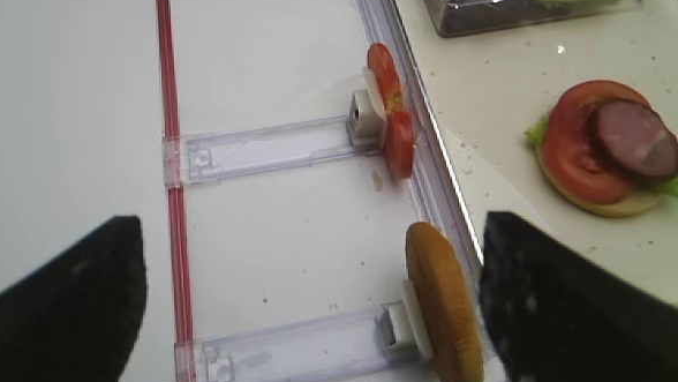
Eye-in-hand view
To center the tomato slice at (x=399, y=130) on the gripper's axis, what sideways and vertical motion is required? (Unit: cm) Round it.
right by 6 centimeters and down by 6 centimeters

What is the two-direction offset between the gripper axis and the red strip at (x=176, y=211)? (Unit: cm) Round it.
left by 9 centimeters and down by 13 centimeters

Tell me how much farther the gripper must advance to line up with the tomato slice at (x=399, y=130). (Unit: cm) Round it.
roughly 22 centimeters

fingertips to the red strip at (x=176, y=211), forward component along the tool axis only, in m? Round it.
roughly 0.23 meters

